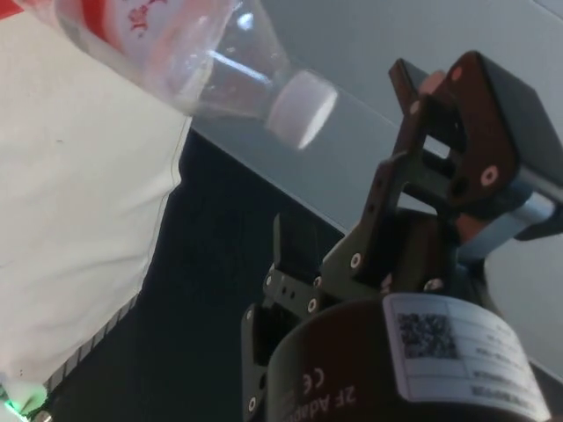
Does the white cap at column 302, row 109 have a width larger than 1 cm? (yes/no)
yes
